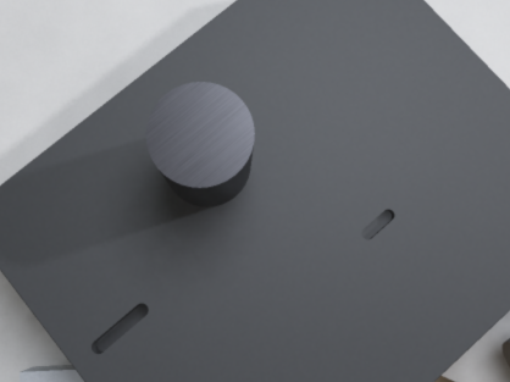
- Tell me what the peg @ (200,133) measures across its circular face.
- roughly 3.4 centimetres
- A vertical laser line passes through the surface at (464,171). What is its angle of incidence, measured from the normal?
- roughly 0°
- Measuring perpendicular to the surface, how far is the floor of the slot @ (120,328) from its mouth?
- roughly 1.0 centimetres
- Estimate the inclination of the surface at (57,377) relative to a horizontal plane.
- roughly 1°
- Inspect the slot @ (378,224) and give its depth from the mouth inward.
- roughly 0.5 centimetres
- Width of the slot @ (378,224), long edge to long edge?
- roughly 0.5 centimetres
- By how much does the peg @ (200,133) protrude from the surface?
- roughly 5.2 centimetres
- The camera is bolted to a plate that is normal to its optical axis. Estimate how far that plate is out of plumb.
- roughly 82°
